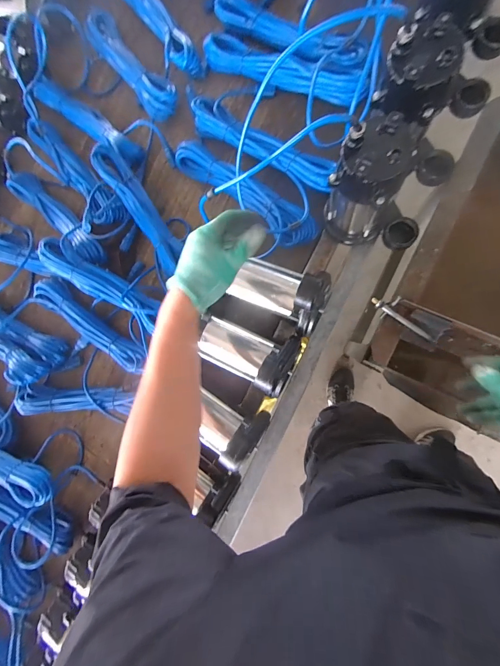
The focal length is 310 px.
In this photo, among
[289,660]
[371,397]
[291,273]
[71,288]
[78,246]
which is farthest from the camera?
[371,397]

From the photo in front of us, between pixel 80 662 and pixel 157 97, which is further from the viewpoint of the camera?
pixel 157 97

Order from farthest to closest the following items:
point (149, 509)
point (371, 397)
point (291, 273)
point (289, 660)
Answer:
point (371, 397) → point (291, 273) → point (149, 509) → point (289, 660)

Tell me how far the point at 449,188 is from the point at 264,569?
2.224 ft

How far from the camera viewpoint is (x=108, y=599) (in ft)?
0.78

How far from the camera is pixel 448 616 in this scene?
19.9cm

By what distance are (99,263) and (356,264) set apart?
21.21 inches

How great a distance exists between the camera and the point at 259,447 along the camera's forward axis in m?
0.64

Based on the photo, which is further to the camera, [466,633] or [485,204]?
[485,204]

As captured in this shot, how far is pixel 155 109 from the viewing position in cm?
64.8

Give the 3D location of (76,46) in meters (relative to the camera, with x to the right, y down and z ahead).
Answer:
(-0.432, -0.717, 0.711)

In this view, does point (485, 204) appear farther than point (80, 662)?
Yes

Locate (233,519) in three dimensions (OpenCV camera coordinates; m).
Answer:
(-0.036, 0.370, 0.639)

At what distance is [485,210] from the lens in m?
0.75

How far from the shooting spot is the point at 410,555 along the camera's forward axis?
0.804 ft

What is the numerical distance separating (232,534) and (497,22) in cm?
106.5

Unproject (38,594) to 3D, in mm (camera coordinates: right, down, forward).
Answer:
(-473, 578, 707)

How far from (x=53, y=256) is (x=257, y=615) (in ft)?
2.25

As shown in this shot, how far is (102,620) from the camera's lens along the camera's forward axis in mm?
224

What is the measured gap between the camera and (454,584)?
0.22 m

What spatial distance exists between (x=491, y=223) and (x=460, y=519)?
0.73 meters

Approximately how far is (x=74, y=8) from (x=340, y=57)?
2.138ft

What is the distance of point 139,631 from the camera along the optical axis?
21.3 cm
